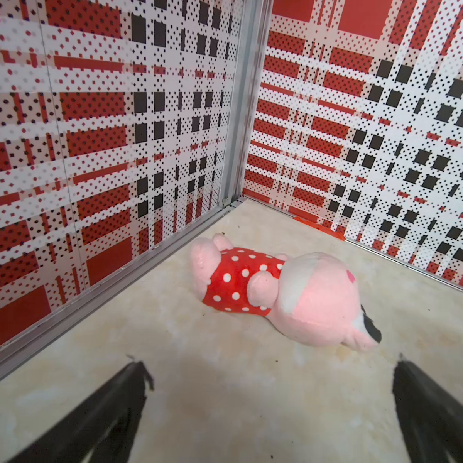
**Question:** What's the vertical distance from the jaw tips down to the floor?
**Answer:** The tips are 15.1 cm up.

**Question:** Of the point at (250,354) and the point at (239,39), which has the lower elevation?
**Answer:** It's the point at (250,354).

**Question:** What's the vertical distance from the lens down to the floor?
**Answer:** It's 24.2 cm up.

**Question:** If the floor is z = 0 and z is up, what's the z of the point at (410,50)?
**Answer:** It's 29.5 cm up.

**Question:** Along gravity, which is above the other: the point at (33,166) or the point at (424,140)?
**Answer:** The point at (424,140) is higher.

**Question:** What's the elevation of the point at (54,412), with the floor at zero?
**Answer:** It's 0.0 cm up.

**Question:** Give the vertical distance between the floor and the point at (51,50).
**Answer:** It's 20.6 cm up.

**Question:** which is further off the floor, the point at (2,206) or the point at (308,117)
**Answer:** The point at (308,117) is higher.

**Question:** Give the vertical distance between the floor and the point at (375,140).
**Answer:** Its height is 16.7 cm.

